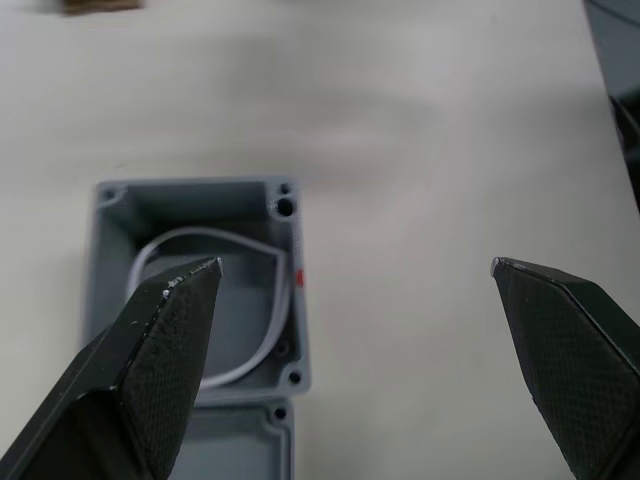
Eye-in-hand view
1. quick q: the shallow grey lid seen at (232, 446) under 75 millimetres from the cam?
no
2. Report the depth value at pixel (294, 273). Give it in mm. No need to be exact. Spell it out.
one hundred forty-seven millimetres
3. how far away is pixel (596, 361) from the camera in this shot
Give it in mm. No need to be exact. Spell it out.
sixty-three millimetres
